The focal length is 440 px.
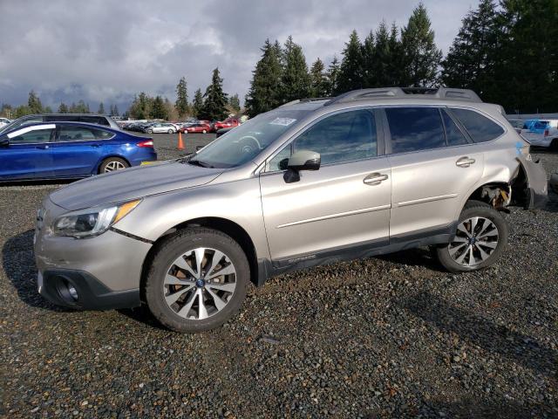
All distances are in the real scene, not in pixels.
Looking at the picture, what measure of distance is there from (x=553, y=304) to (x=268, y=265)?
8.17 feet

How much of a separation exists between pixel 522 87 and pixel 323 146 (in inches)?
1756

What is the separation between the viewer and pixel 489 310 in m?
3.67

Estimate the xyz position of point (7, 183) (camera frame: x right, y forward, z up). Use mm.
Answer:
(-6246, 10109, 592)

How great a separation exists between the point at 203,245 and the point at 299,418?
4.48 feet

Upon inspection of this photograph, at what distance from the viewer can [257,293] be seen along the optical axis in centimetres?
404

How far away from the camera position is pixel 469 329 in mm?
3342

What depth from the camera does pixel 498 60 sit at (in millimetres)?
44562

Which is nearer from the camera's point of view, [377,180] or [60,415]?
[60,415]

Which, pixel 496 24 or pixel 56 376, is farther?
pixel 496 24

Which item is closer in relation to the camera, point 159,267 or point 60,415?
point 60,415

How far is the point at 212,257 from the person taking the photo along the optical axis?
10.7 ft

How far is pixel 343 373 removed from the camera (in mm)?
2812

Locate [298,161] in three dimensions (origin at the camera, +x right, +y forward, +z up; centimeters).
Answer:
(15, 336, 37)

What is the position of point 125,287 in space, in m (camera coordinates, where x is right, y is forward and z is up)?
(-1.08, 3.10, -0.55)

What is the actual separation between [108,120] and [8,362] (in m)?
9.83

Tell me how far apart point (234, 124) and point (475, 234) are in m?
45.1

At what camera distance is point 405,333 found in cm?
328

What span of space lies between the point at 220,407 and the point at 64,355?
1.26 metres

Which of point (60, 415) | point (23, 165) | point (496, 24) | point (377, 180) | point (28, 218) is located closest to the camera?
point (60, 415)

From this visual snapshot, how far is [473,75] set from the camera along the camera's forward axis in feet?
158

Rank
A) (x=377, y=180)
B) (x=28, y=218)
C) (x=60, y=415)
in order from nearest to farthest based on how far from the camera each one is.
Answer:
(x=60, y=415) < (x=377, y=180) < (x=28, y=218)

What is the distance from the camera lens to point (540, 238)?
5684 mm
